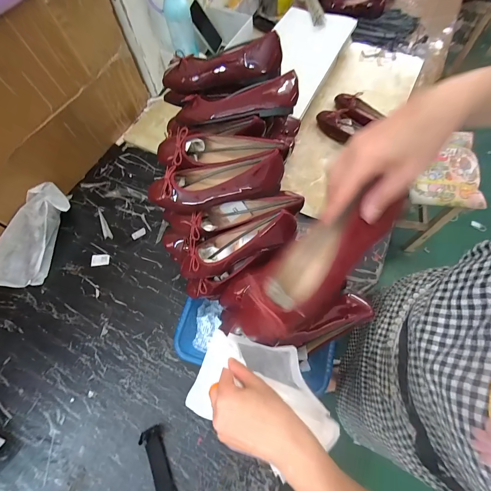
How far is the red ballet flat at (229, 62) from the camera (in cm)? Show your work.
Opposite edges: (163, 86), (281, 52)
Physical size ≈ 24.4 cm
Size in pixels = √((281 - 163)² + (86 - 52)²) = 123 px
Focal length ≈ 270 px
Distance = focal length · physical size / size in pixels = 270 · 24.4 / 123 = 53.6 cm
